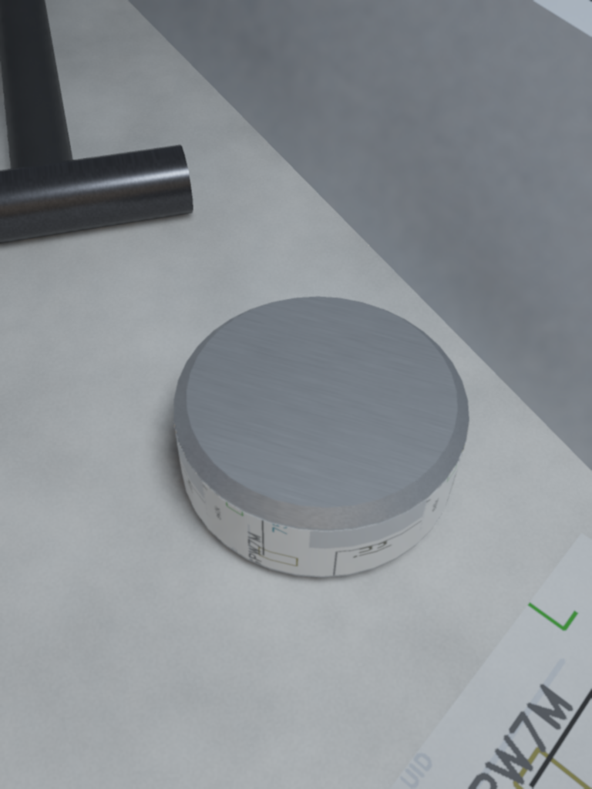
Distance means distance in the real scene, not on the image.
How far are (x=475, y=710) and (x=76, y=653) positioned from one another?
0.106 meters

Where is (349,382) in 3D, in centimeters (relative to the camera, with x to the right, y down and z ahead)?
(1.5, -0.3, 23.9)

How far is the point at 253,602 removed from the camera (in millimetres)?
233

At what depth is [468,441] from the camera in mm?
269

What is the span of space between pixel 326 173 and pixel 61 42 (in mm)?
182

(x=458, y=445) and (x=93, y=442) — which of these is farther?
(x=93, y=442)

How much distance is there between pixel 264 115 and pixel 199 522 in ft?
0.650

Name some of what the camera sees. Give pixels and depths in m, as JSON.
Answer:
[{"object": "can", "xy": [320, 434], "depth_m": 0.227}]

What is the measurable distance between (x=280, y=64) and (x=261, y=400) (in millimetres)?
166

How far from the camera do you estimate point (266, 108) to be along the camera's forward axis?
36.0 centimetres

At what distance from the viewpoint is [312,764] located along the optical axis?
20.6 centimetres

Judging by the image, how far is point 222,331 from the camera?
251mm

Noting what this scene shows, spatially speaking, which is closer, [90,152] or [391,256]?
[391,256]

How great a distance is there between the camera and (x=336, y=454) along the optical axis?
22.3 centimetres

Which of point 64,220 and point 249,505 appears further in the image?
point 64,220

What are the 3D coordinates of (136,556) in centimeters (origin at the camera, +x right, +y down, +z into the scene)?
(-4.6, 4.7, 24.1)

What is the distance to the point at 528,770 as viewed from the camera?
206mm

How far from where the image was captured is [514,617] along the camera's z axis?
0.232m
